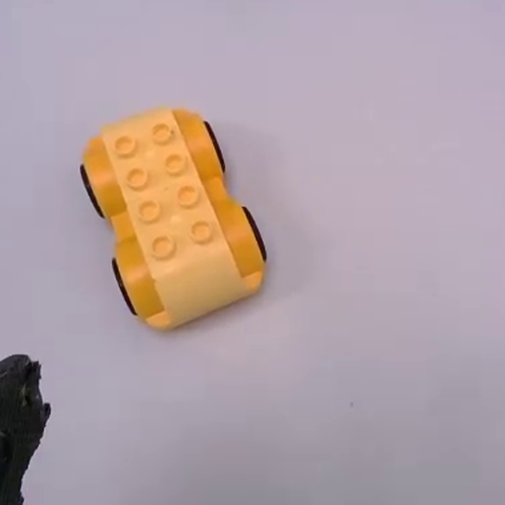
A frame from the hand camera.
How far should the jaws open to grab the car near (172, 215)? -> Approximately 5.2 cm.
